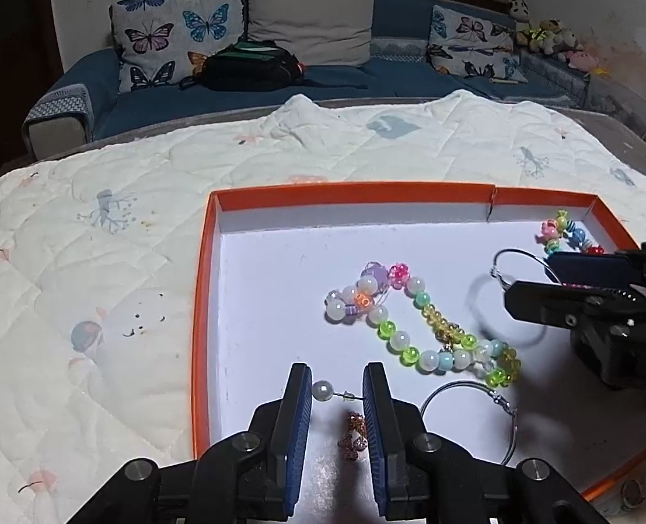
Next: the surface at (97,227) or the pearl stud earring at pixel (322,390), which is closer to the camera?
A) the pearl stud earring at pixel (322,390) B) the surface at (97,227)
A) the pearl stud earring at pixel (322,390)
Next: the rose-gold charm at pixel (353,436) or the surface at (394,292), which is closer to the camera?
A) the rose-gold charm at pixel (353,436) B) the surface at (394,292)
A) the rose-gold charm at pixel (353,436)
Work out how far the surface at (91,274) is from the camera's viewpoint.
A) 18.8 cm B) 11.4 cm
A) 18.8 cm
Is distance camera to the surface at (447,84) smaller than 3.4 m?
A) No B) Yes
B) Yes
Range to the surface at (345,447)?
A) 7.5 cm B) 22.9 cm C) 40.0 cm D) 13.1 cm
D) 13.1 cm
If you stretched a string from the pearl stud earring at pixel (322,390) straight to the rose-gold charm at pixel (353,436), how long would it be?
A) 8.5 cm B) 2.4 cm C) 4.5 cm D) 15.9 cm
B) 2.4 cm
